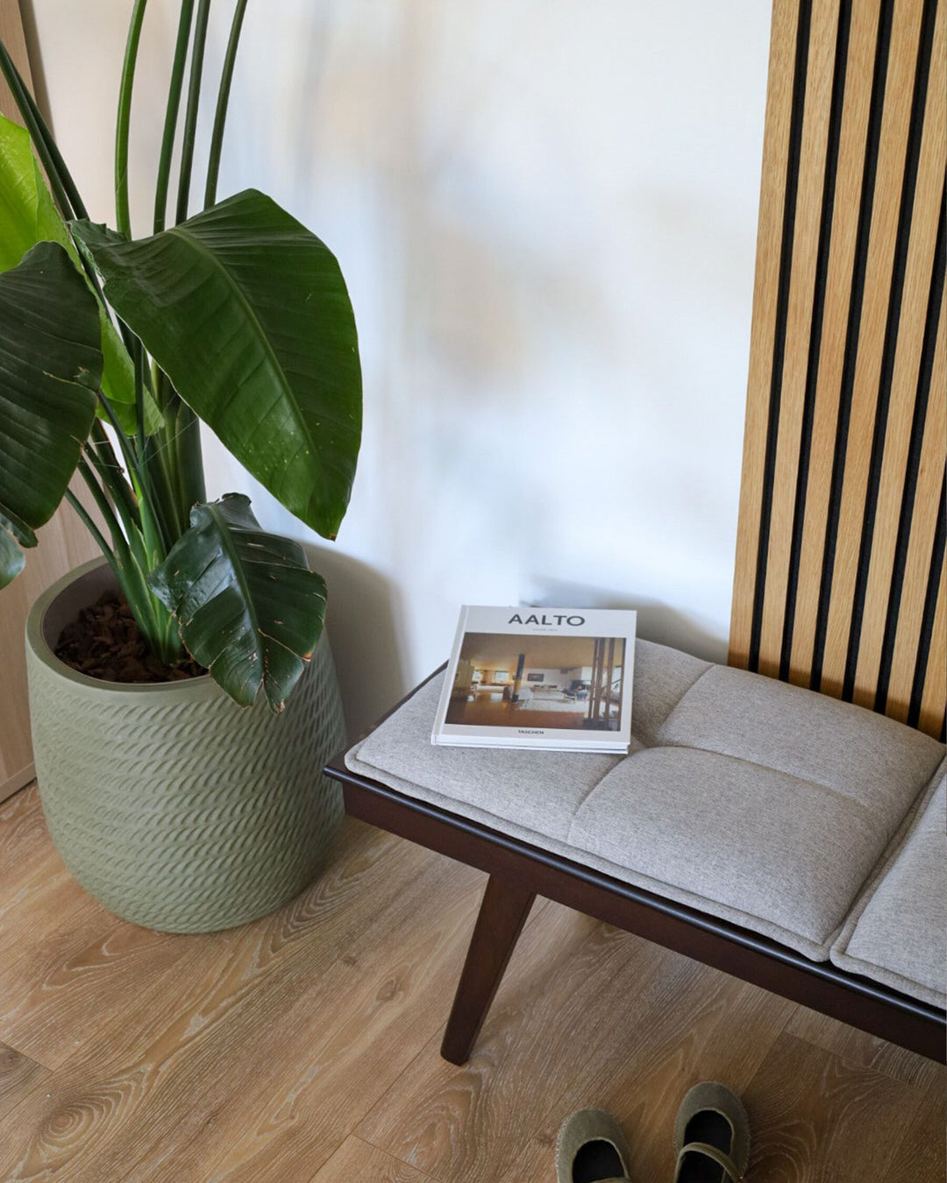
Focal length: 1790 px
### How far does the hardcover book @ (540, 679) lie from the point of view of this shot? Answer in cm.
Somewhere near 202.7 cm.

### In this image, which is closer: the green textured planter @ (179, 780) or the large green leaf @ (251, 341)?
The large green leaf, it seems.

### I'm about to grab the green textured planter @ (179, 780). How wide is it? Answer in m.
Something like 0.417 m.

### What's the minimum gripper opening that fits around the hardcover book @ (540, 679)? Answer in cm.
My estimate is 21.3 cm.

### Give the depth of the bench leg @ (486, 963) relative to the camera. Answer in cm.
That's 199.9 cm.

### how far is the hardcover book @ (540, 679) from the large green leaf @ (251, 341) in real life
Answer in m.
Roughly 0.550 m in a straight line.

